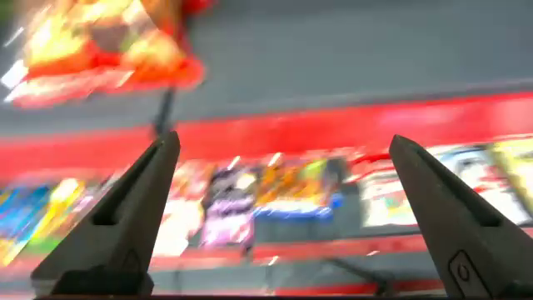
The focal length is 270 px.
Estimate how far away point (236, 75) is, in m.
0.233
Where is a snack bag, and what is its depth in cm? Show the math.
Location: (106, 45)
Edges: (23, 53), (189, 53)
Size in the image = 189 - 23 = 166 px
Real size ≈ 14.3 cm
Distance from the camera = focal length * real size / size in the image = 270 * 14.3 / 166 = 23.3 cm
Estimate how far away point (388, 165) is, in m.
0.574
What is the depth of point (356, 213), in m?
0.545
